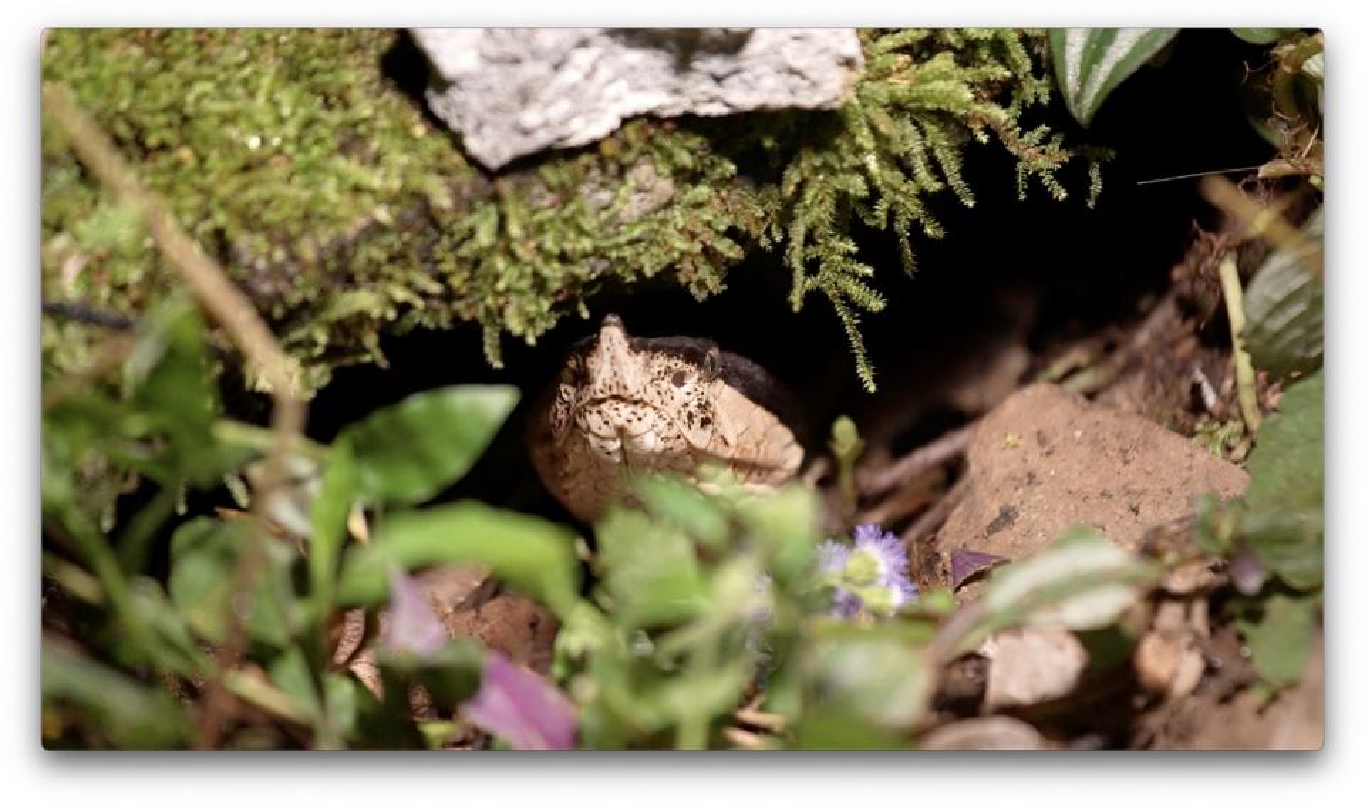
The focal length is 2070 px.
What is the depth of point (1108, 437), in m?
0.28
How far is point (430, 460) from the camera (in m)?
0.21
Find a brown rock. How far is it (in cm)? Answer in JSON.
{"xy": [1075, 474], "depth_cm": 28.0}
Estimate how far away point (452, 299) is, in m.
0.25
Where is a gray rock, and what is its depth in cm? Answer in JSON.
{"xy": [622, 80], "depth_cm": 24.0}
